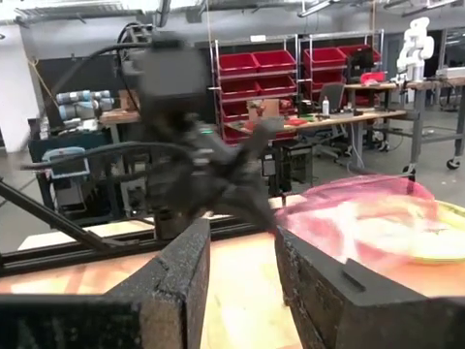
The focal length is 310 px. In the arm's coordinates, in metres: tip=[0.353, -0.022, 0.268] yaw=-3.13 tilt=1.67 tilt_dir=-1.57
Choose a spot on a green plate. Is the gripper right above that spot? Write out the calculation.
Green plate: at (449, 233)
Going straight down, the gripper lands: below the picture
Gap right in the picture ~ 0.241 m
Gap up in the picture ~ 0.213 m
Picture right, in the arm's axes = (cos(yaw), sin(yaw)) = (cos(-3.13), sin(-3.13)) = (-1.000, -0.012)
Picture up, in the arm's axes = (-sin(yaw), cos(yaw)) = (0.012, -1.000)
Move = gap right * picture right + gap up * picture up = 0.241 * (-1.000, -0.012) + 0.213 * (0.012, -1.000) = (-0.238, -0.216) m
New position = tip + move = (0.353, -0.022) + (-0.238, -0.216) = (0.115, -0.238) m
Length of the move = sqrt((-0.238)**2 + (-0.216)**2) = 0.321 m
Lined up (within 0.02 m)? 0.321 >= 0.02, so no
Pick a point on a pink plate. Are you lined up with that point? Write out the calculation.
Pink plate: at (352, 218)
Going straight down, the gripper lands: below the picture
Gap right in the picture ~ 0.154 m
Gap up in the picture ~ 0.257 m
Picture right, in the arm's axes = (cos(yaw), sin(yaw)) = (cos(-3.13), sin(-3.13)) = (-1.000, -0.012)
Picture up, in the arm's axes = (-sin(yaw), cos(yaw)) = (0.012, -1.000)
Move = gap right * picture right + gap up * picture up = 0.154 * (-1.000, -0.012) + 0.257 * (0.012, -1.000) = (-0.151, -0.259) m
New position = tip + move = (0.353, -0.022) + (-0.151, -0.259) = (0.202, -0.281) m
Length of the move = sqrt((-0.151)**2 + (-0.259)**2) = 0.300 m
Lined up (within 0.02 m)? 0.300 >= 0.02, so no
